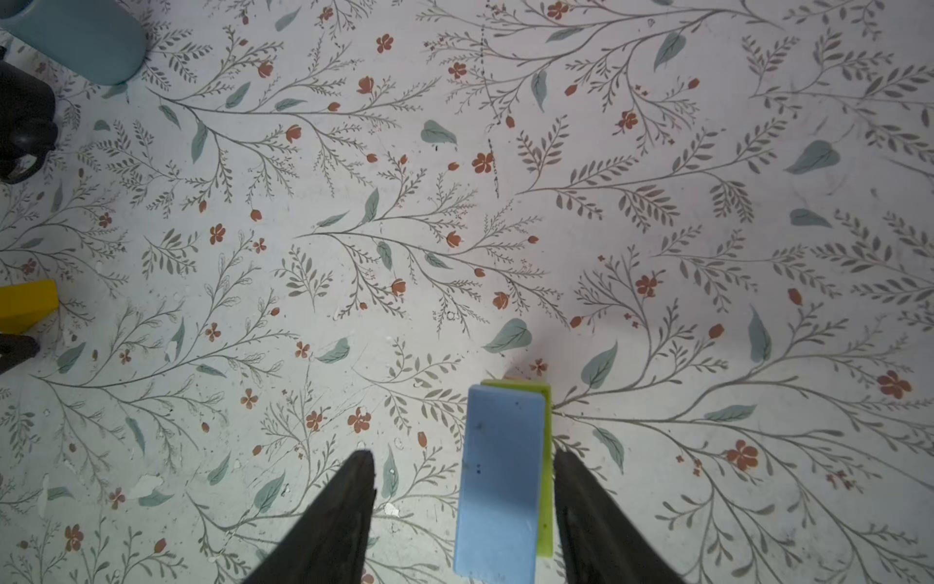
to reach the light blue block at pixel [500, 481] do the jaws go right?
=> yes
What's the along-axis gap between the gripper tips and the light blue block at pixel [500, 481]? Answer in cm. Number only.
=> 1.4
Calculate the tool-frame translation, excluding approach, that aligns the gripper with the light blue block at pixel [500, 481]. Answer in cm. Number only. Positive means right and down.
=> (1.4, 2.5)
